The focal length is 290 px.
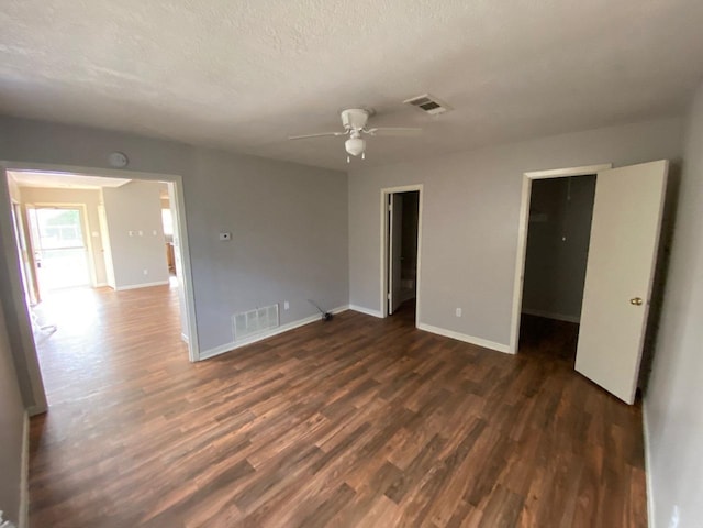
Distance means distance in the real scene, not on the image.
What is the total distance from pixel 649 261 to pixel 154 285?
352 inches

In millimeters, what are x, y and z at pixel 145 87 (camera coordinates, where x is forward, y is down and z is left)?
(1785, -1079, 1260)

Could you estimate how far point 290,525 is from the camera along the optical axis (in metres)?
1.54

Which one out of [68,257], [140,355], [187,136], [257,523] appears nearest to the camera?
[257,523]

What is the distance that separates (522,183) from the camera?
3.17 metres

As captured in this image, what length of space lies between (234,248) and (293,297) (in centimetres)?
117

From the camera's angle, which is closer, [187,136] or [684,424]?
[684,424]

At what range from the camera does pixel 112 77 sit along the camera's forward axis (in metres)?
1.66

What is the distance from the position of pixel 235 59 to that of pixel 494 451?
2868 millimetres

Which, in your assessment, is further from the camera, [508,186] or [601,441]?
[508,186]

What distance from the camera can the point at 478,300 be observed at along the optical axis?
144 inches

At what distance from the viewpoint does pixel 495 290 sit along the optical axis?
349cm

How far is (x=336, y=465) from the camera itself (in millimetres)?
1911

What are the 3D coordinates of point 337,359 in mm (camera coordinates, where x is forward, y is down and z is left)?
(3371, 1098, 159)

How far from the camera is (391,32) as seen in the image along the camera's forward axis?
1.29m

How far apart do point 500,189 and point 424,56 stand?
7.50 feet

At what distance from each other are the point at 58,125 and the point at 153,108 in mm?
1020

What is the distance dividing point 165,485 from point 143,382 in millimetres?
1475

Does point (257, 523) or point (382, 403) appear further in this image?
point (382, 403)

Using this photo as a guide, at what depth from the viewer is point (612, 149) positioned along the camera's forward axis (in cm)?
267

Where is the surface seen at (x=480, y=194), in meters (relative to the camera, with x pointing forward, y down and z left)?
(3.48, -0.83, -1.54)

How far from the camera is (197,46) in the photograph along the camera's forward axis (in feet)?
4.54

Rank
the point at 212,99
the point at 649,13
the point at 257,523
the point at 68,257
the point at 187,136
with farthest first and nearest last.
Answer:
1. the point at 68,257
2. the point at 187,136
3. the point at 212,99
4. the point at 257,523
5. the point at 649,13
